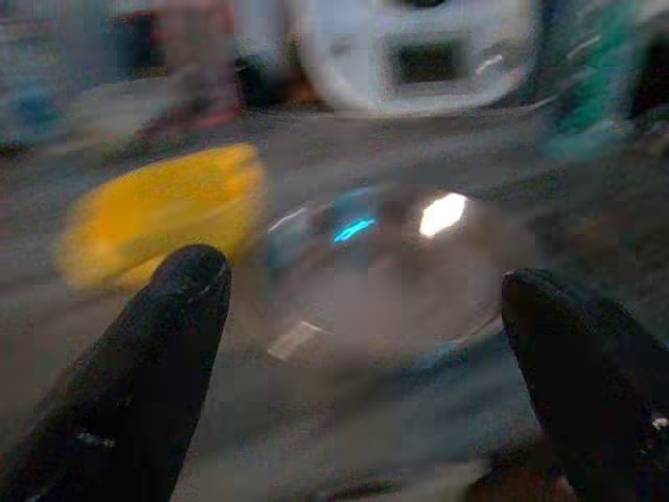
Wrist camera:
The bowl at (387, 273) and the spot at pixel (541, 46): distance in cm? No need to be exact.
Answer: Approximately 46 cm.
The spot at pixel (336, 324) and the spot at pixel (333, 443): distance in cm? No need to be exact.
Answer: Approximately 7 cm.
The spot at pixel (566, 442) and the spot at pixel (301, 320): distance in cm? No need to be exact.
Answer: Approximately 17 cm.
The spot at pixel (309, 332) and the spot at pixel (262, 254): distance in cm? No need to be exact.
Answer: Approximately 7 cm.
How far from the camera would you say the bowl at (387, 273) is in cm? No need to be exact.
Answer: About 26 cm.
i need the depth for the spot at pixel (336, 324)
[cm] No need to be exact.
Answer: Somewhere near 23 cm.
